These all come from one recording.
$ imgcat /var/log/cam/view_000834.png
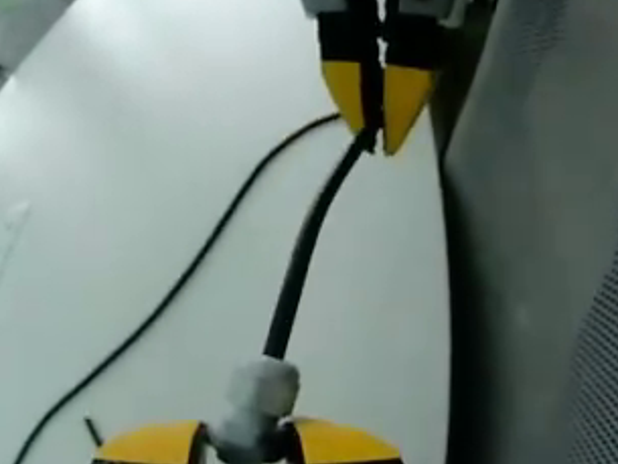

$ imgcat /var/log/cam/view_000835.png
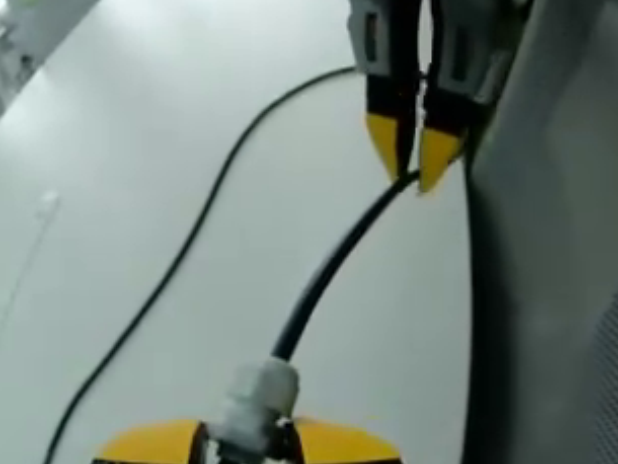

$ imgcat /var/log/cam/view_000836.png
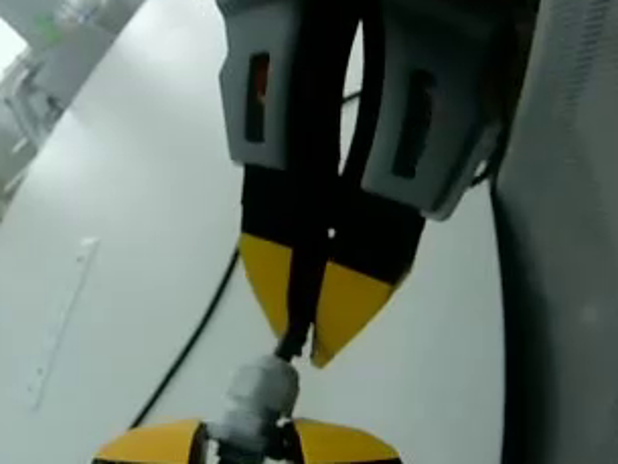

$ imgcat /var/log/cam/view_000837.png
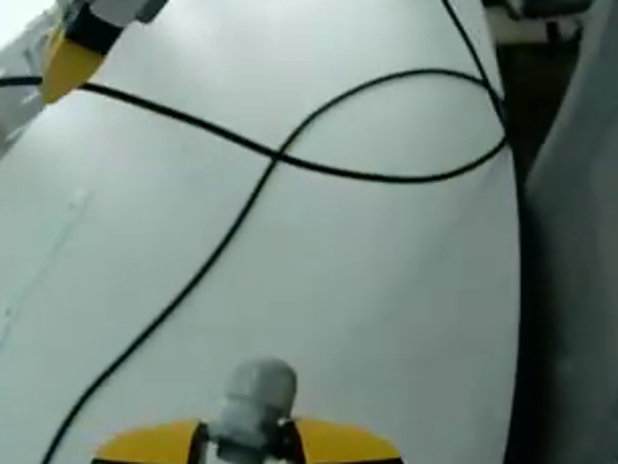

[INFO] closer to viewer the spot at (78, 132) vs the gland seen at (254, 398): gland seen at (254, 398)
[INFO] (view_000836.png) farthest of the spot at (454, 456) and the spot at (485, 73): spot at (454, 456)
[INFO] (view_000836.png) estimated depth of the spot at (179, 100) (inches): 30.4
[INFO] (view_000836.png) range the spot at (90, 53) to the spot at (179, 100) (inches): 37.2
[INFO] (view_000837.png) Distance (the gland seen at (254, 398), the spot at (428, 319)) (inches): 8.4
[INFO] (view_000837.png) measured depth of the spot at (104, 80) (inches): 39.0
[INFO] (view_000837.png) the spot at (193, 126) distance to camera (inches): 23.7
